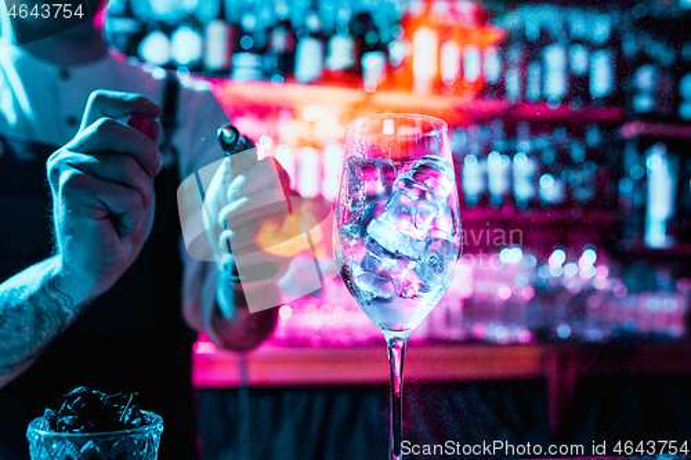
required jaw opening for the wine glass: 8.3 centimeters
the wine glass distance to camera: 48.6 centimeters
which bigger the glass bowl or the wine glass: The wine glass
